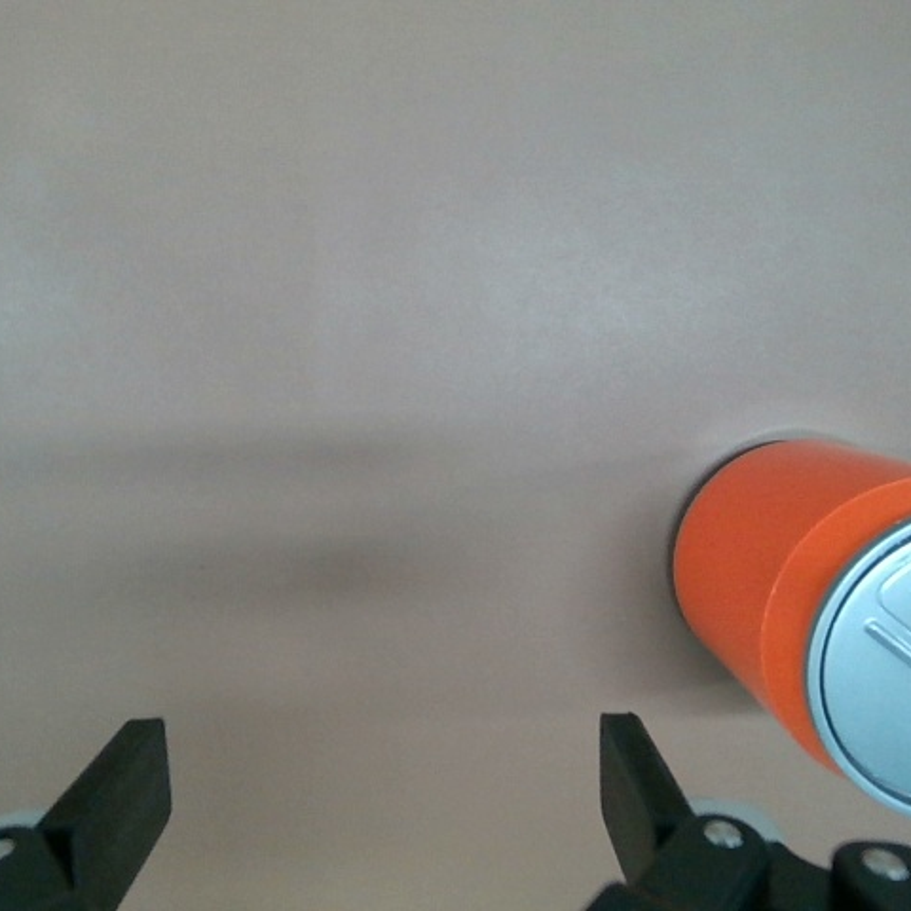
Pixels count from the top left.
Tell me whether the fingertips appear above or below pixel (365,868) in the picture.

Above.

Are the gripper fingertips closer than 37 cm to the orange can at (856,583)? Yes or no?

Yes.

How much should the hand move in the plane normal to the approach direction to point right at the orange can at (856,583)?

Right 21.8 cm, down 2.3 cm.

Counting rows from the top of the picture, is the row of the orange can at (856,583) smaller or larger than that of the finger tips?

Smaller.

